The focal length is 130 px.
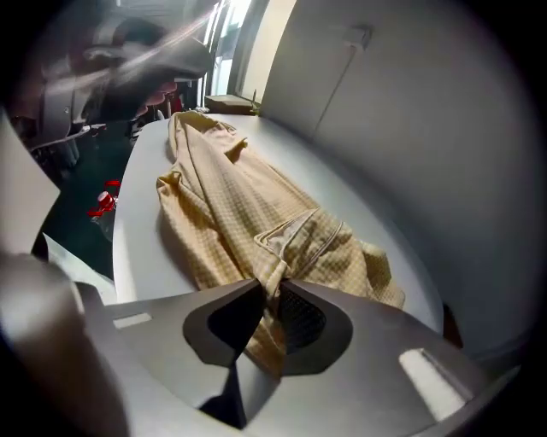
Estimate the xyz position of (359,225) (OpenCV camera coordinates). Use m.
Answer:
(0.200, 0.021, 0.267)

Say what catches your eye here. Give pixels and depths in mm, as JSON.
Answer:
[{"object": "yellow checked cloth", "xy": [232, 214], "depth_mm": 156}]

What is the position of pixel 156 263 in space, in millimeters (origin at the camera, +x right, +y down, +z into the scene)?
(-139, 56, 118)

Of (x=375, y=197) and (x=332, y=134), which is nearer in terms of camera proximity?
(x=375, y=197)

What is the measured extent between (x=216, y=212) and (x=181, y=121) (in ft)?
1.073

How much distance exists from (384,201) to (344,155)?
0.242 m

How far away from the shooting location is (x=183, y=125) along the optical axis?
0.847ft

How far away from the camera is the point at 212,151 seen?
0.678 ft

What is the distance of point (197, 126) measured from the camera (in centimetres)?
28.9

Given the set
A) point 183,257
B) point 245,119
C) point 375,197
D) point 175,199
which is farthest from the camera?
point 245,119

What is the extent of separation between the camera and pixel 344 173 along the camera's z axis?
423 mm

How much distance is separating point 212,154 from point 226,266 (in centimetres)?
18.9

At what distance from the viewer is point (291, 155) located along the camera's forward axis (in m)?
0.381

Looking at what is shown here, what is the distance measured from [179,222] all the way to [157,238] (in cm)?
3.8

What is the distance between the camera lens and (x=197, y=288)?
0.418 feet

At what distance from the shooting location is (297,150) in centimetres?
42.2

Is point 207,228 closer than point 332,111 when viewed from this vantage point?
Yes

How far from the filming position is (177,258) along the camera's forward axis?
0.423ft
